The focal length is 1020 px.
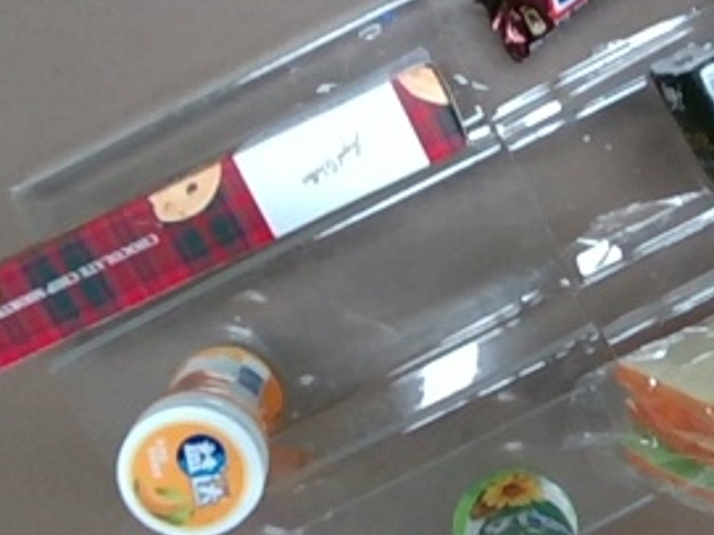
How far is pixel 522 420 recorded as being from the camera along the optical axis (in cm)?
54.8

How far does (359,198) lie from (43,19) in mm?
216

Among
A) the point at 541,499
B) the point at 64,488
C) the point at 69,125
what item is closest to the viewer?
the point at 541,499

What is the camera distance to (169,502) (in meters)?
0.401

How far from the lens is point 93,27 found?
539 millimetres

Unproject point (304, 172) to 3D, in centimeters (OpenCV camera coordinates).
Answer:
(-2.1, -4.0, 43.3)

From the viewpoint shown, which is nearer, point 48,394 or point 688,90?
point 688,90

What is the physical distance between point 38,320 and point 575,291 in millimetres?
268

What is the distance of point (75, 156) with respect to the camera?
21.71 inches

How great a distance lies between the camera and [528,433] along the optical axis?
1.773 feet

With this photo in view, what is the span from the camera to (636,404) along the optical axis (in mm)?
383

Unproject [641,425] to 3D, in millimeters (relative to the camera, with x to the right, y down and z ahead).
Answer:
(111, 62, 390)

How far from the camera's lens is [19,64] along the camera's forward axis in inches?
21.45

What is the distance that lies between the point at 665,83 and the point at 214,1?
9.48 inches

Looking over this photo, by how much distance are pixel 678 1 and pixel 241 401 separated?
0.300m

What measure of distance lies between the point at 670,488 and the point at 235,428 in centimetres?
16.5

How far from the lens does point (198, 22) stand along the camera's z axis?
0.535 m

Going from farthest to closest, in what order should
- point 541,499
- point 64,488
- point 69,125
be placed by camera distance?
point 64,488
point 69,125
point 541,499

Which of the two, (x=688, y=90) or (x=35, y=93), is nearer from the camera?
(x=688, y=90)

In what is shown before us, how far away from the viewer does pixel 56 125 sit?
1.803 feet

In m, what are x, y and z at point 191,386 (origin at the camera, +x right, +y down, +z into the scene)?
(-0.066, 0.048, 0.430)

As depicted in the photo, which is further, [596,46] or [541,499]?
[596,46]

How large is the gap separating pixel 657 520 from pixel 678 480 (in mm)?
222
